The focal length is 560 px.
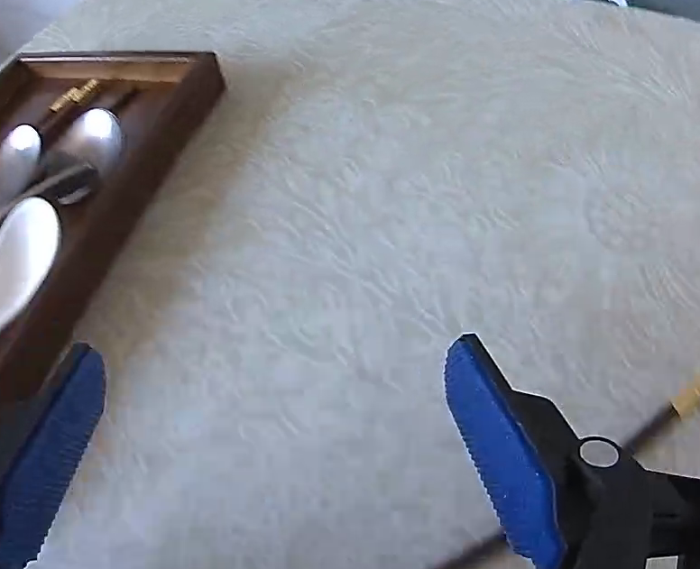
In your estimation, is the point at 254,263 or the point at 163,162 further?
the point at 163,162

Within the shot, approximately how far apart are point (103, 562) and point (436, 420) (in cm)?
13.2

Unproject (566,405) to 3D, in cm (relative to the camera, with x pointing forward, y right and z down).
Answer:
(19.0, 8.0, 4.6)

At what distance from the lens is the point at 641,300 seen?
0.208 m

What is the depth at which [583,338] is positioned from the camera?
204 mm

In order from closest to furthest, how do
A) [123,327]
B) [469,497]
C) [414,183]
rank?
1. [469,497]
2. [123,327]
3. [414,183]

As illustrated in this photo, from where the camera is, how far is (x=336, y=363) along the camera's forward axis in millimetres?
211

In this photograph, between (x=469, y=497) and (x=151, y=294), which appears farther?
(x=151, y=294)

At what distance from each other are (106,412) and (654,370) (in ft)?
0.710

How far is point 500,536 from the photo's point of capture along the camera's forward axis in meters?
0.169

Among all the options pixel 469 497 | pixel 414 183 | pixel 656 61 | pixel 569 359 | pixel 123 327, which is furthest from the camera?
pixel 656 61

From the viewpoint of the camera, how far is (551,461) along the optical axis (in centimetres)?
8.1

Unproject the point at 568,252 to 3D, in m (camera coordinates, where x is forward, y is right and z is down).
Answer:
(0.225, 0.094, -0.011)

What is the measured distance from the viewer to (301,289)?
0.231 metres

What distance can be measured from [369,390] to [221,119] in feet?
0.592

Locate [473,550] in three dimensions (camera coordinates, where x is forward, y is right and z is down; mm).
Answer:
(168, 43, 90)

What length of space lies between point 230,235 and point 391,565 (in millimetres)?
160

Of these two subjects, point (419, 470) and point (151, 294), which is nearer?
point (419, 470)

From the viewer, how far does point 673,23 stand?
0.305 meters

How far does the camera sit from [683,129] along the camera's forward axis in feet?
0.832

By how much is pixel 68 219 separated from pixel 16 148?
0.055 metres

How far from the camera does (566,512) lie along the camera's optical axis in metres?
0.074

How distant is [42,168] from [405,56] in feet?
0.721
